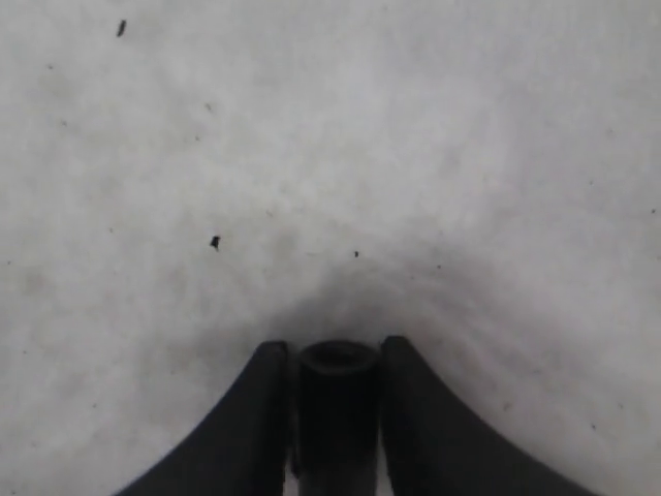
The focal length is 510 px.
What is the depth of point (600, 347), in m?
0.116
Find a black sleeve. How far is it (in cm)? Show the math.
Location: (335, 405)
Opposite edges: (297, 417), (378, 417)
Apparent size = 378 − 297 = 81 px
Actual size ≈ 1.7 cm
Distance = focal length × actual size / apparent size = 510 × 1.7 / 81 = 10.7 cm
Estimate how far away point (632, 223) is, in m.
0.111
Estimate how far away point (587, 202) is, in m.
0.110
